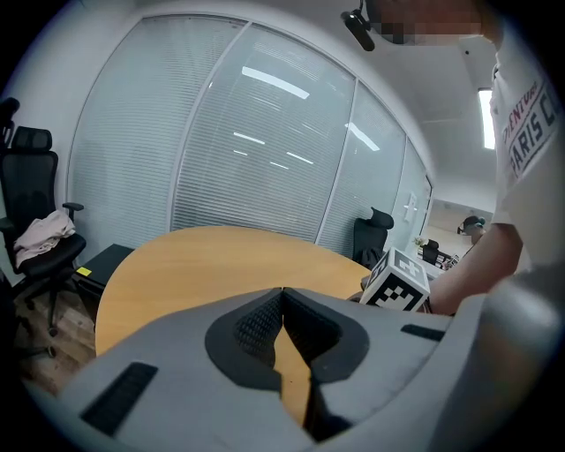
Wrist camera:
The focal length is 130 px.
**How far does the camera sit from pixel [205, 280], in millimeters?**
Approx. 282 millimeters.

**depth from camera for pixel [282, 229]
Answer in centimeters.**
Approx. 95.5 centimeters.

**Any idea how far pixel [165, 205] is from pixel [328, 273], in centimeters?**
Approx. 94.9 centimeters.

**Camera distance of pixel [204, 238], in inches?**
Approx. 19.8 inches.

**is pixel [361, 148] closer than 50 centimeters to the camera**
No.

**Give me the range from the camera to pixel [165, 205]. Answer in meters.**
Approx. 0.643 meters.

